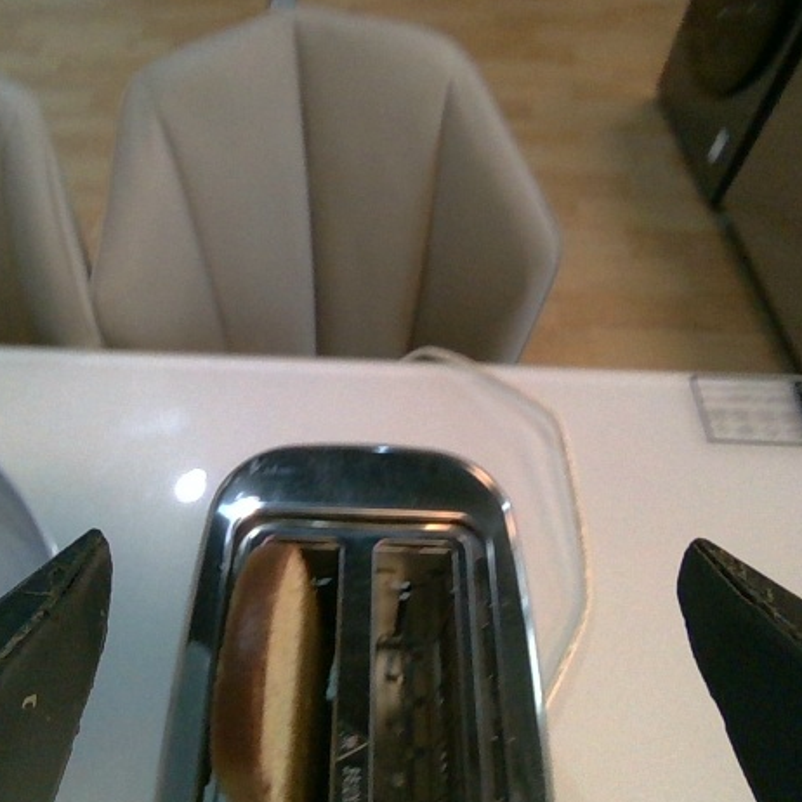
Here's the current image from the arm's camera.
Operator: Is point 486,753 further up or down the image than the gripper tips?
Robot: down
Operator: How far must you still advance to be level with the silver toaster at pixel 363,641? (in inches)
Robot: 5.2 inches
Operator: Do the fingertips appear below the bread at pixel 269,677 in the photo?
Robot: no
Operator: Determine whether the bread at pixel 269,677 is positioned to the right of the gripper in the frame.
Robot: no
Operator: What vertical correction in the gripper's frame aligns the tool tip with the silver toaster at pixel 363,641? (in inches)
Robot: 6.7 inches down
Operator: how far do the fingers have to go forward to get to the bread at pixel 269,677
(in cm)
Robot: 9.5 centimetres
